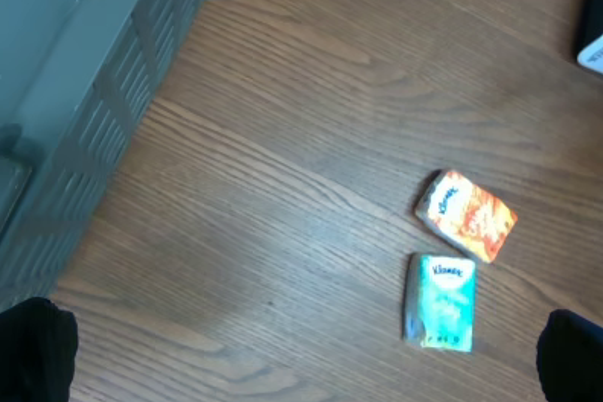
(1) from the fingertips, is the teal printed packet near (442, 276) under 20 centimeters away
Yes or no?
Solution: no
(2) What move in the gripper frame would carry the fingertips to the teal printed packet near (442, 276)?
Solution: 11.6 centimeters to the right, 20.0 centimeters down, 25.5 centimeters forward
